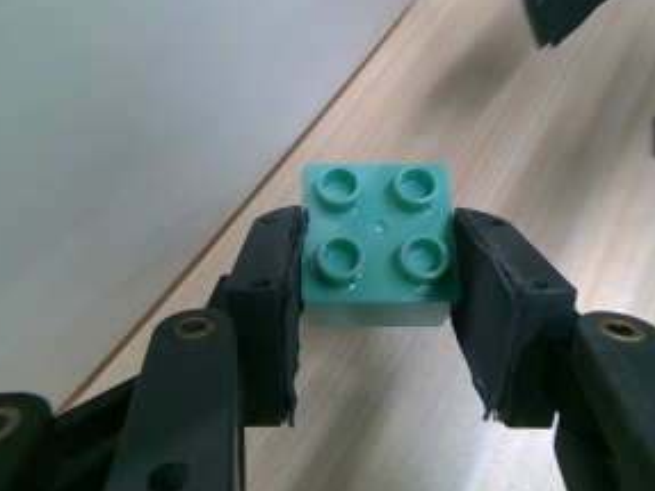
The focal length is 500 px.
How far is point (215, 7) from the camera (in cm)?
8.4
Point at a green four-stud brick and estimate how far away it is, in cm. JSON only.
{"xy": [379, 247], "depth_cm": 8.9}
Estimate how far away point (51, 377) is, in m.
0.099
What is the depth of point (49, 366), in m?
0.096
